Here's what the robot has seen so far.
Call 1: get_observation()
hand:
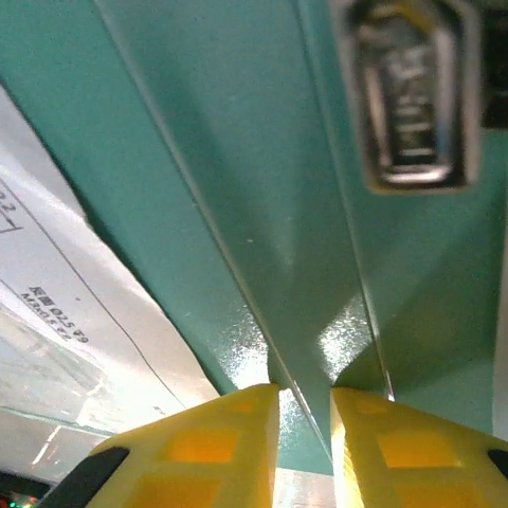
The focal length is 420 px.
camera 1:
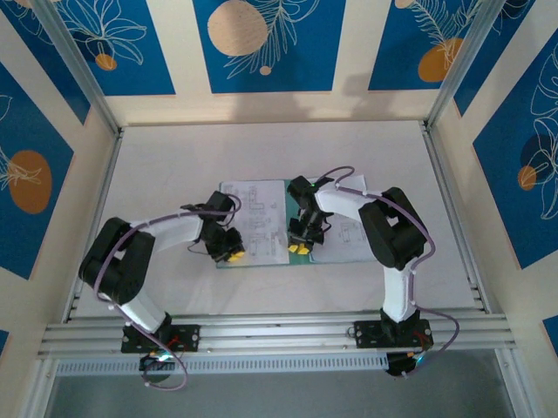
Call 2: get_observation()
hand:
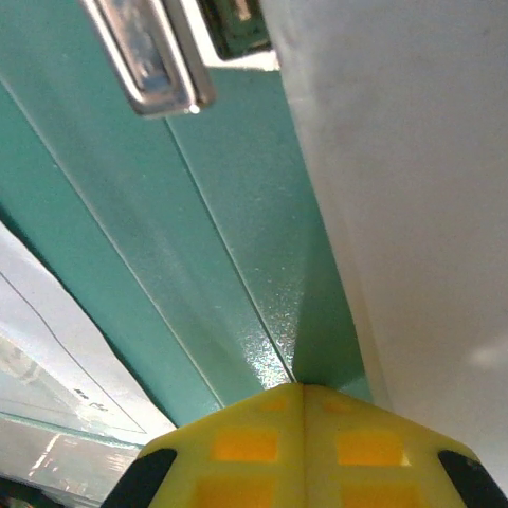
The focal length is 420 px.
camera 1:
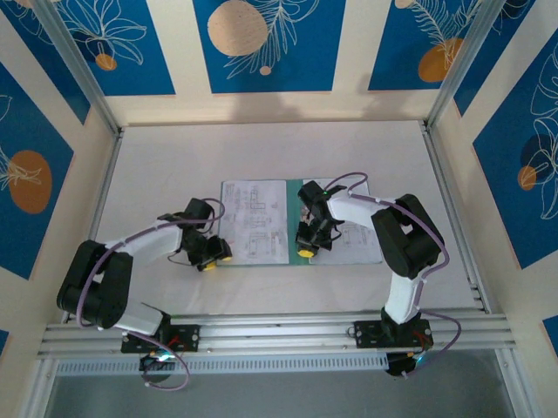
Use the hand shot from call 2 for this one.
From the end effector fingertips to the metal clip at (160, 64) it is 75 millimetres.
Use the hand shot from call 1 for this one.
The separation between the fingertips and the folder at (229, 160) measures 62 millimetres.
